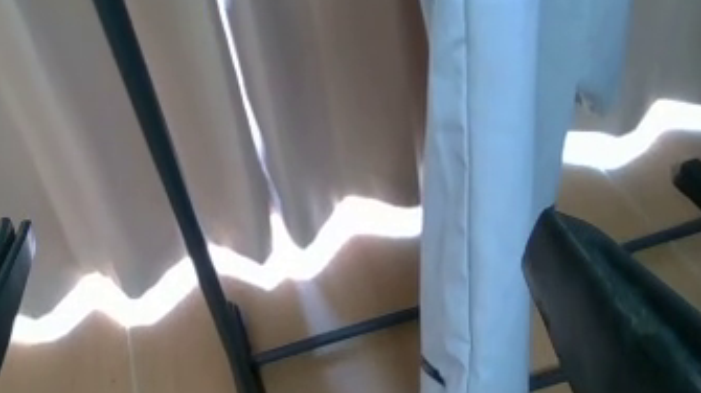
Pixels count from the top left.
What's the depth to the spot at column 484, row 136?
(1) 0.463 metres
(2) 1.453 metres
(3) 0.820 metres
1
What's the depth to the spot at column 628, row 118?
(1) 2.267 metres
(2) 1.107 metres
2
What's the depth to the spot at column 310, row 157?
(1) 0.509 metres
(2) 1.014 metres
2
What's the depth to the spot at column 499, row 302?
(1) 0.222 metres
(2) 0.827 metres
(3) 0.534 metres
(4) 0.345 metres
3
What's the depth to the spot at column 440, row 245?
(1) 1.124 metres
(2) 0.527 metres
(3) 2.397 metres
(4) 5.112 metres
2
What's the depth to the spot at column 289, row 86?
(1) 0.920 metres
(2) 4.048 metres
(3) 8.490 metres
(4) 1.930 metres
1
